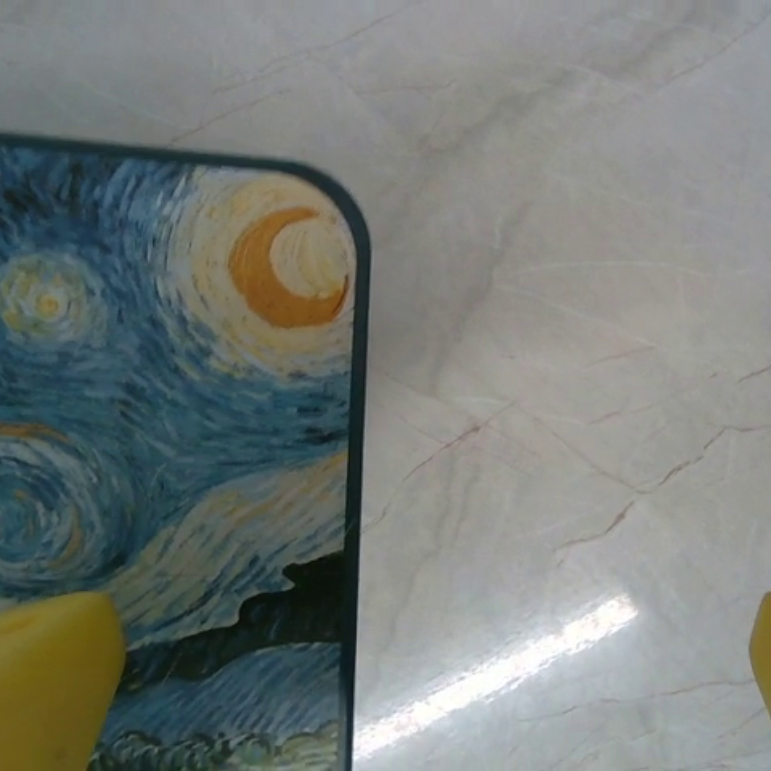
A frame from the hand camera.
Compute the distance between the fingertips and the tin box at (135, 434).
(1) 9 cm (2) 6 cm (3) 16 cm

2

